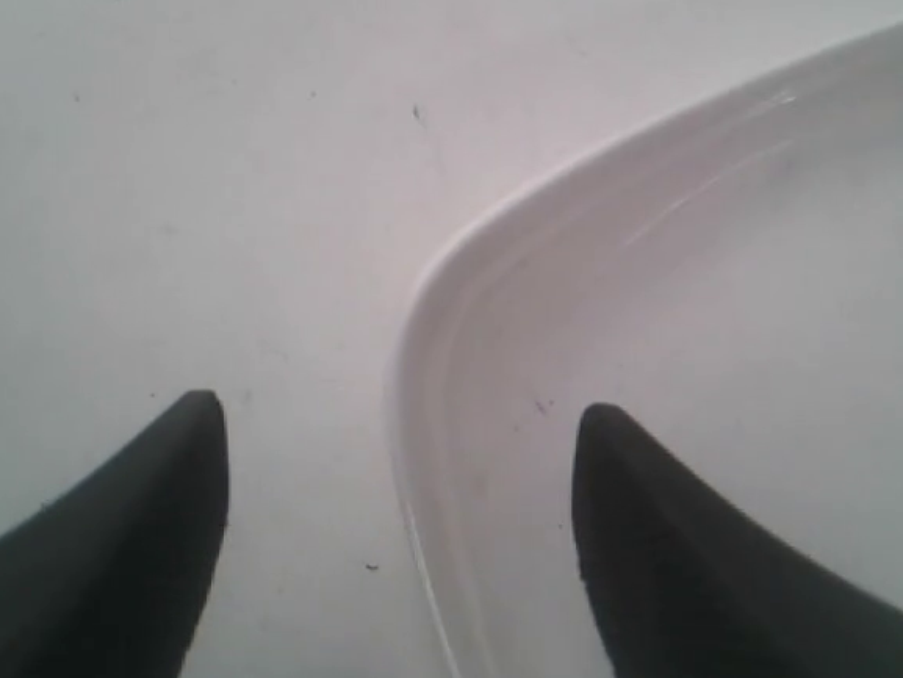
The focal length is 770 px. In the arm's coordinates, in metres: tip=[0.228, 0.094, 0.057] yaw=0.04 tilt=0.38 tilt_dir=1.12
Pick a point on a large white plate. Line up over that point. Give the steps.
Large white plate: pixel (712, 276)
Going straight down, the gripper lands at: (362, 422)
Error right in the image ≈ 0.088 m
Error up in the image ≈ 0.035 m
Image right, in the arm's axes = (cos(yaw), sin(yaw)) = (cos(0.04), sin(0.04)) = (0.999, 0.040)
Image up, in the arm's axes = (-sin(yaw), cos(yaw)) = (-0.040, 0.999)
Move = error right × image right + error up × image up = 0.088 × (0.999, 0.040) + 0.035 × (-0.040, 0.999) = (0.087, 0.038) m
Target = tip + move = (0.228, 0.094) + (0.087, 0.038) = (0.315, 0.132) m
Length of the move = √(0.087² + 0.038²) = 0.095 m
Already lined up (within 0.02 m)? 0.095 ≥ 0.02, so no
